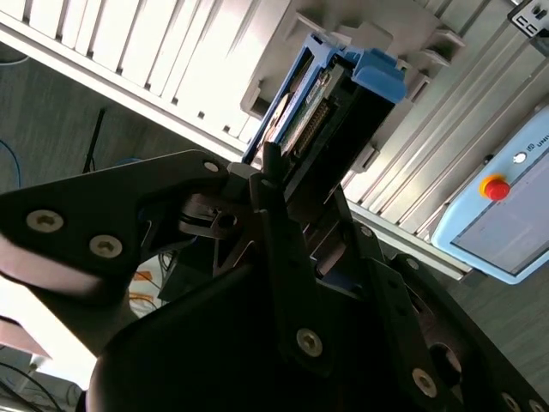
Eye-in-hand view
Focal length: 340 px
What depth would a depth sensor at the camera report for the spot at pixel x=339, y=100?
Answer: 12.2 cm
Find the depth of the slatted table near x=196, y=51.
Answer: 43.5 cm
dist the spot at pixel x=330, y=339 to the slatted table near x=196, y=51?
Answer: 44.3 cm
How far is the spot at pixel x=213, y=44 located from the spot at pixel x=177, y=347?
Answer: 43.9 cm
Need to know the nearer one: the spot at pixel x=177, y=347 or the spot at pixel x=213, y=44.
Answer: the spot at pixel x=177, y=347
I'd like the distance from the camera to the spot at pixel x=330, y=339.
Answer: 7.1 cm
